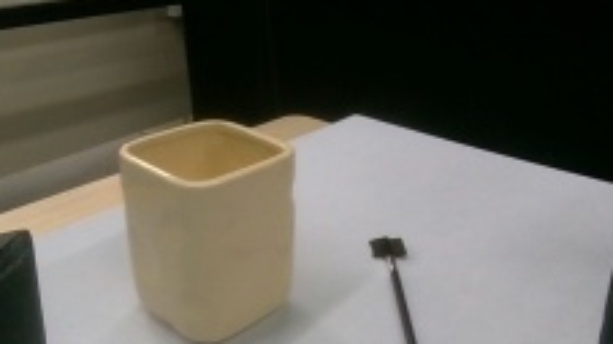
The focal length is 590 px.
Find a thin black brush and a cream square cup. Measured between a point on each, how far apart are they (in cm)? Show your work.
Thin black brush: at (400, 310), depth ≈ 38.1 cm
Cream square cup: at (207, 223), depth ≈ 30.7 cm
Offset in the image plane ≈ 13.2 cm
Depth offset = 38.1 - 30.7 = 7.4 cm
Total distance = √(offset in the image plane² + depth offset²) = √(13.2² + 7.4²) = 15.1 cm
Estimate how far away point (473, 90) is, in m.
1.05
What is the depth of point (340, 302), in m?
0.39
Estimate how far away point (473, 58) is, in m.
1.03
